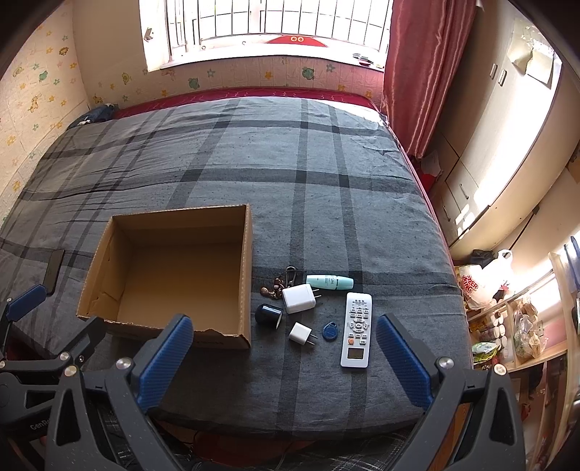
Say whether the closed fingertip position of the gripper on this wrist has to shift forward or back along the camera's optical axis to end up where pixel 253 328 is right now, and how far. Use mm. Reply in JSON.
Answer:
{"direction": "forward", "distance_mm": 236}

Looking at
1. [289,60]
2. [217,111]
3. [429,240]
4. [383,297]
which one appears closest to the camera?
[383,297]

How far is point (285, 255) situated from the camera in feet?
1.46

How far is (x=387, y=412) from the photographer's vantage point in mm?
279

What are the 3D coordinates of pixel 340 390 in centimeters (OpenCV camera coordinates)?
(8.8, 22.7, 30.7)

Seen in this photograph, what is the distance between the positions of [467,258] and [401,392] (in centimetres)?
124.1

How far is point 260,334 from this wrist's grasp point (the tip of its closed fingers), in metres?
0.26

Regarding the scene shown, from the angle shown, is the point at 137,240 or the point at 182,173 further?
the point at 182,173

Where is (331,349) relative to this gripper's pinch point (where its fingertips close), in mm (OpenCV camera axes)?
(75, 129, 219)

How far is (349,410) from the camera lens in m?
0.29

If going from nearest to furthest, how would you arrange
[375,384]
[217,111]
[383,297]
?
1. [375,384]
2. [383,297]
3. [217,111]

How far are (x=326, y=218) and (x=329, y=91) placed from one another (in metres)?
1.03

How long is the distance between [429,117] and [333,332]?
1.29 metres

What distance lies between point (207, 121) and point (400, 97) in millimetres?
1006

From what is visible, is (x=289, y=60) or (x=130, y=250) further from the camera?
(x=289, y=60)

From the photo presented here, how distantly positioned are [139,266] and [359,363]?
1.585 ft

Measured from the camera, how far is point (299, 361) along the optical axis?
1.099 feet

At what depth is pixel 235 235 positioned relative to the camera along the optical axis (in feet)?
1.39

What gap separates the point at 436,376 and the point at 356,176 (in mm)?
602

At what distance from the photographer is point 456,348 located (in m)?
0.32

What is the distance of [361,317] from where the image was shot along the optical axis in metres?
0.36

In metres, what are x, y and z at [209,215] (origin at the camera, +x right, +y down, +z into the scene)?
(-0.133, -0.063, 0.370)

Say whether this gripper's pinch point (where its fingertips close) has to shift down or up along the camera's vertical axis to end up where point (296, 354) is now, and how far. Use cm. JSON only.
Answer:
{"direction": "down", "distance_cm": 13.4}

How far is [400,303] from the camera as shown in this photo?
15.18 inches

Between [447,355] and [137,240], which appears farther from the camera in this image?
[137,240]

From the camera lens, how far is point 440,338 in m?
0.33

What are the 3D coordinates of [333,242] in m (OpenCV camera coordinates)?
(0.099, -0.019, 0.462)
